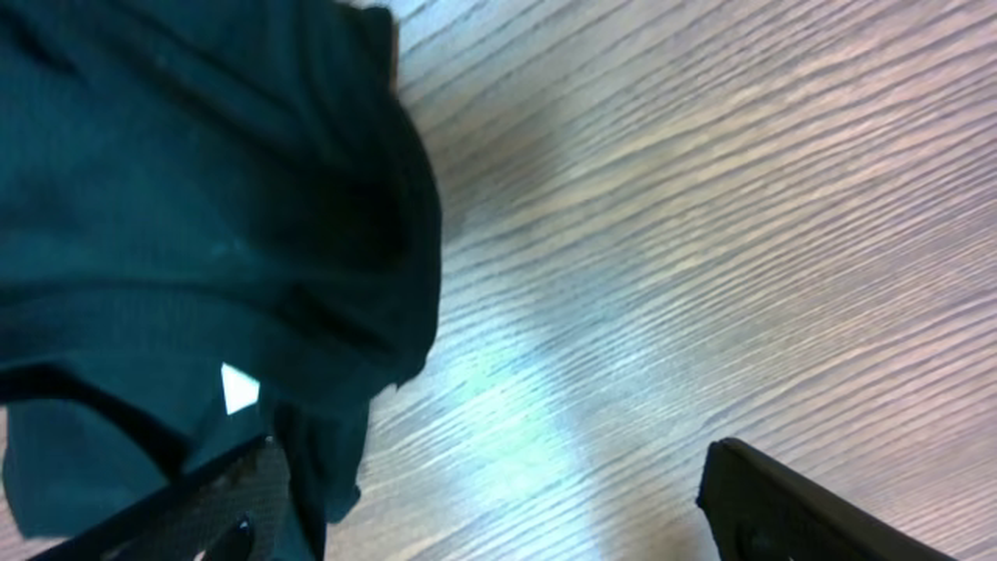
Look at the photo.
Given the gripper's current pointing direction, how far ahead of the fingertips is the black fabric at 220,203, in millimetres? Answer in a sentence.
Only counting the approach direction, the black fabric at 220,203 is forward of the fingertip plane by 134 mm.
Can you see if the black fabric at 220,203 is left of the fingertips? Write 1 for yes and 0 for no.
1
